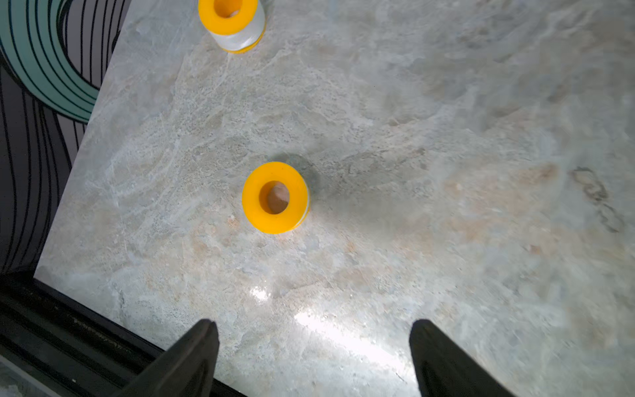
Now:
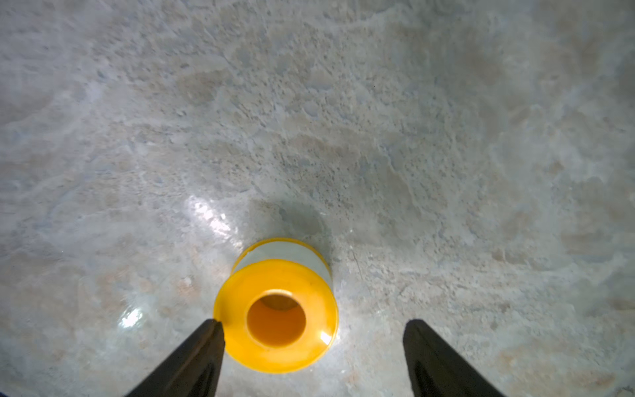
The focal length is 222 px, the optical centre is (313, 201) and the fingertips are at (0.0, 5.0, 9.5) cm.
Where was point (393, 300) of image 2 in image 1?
[347, 179]
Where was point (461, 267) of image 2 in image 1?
[375, 140]
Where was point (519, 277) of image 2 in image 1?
[416, 129]
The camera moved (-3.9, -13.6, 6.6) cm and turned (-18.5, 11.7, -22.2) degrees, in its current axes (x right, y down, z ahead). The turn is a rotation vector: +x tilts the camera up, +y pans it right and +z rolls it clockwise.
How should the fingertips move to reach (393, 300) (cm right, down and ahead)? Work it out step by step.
In image 1: (347, 179)
Lens distortion: small
Corrected for the turn = (347, 179) rotated by (18.5, -11.7, 22.2) degrees = (324, 111)
Parallax in y = 111 − 300 = -189 px
Pixels from centre = 111 − 201 = -90 px
Depth = (focal length × move down − pixels from centre × move ahead) / parallax = (222 × (-13.6) − (-90) × 6.6) / (-189) = (-3019.2 − (-594)) / (-189) = -2425.2 / (-189) = 12.8 cm
Right of the camera ≈ 4.6 cm
Down from the camera ≈ 5.4 cm
From the fingertips = (right, down, depth) − fingertips = (4.6, 5.4, 12.8) − (0.0, 5.0, 9.5) = (4.6, 0.4, 3.3) cm
Between the fingers? no
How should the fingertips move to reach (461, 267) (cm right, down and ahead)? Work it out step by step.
In image 1: (375, 140)
Lens distortion: small
Corrected for the turn = (375, 140) rotated by (18.5, -11.7, 22.2) degrees = (368, 83)
Parallax in y = 83 − 267 = -184 px
Pixels from centre = 83 − 201 = -118 px
Depth = (focal length × move down − pixels from centre × move ahead) / parallax = (222 × (-13.6) − (-118) × 6.6) / (-184) = (-3019.2 − (-778.8)) / (-184) = -2240.4 / (-184) = 12.2 cm
Right of the camera ≈ 8.1 cm
Down from the camera ≈ 3.4 cm
From the fingertips = (right, down, depth) − fingertips = (8.1, 3.4, 12.2) − (0.0, 5.0, 9.5) = (8.1, -1.6, 2.7) cm
Between the fingers? no
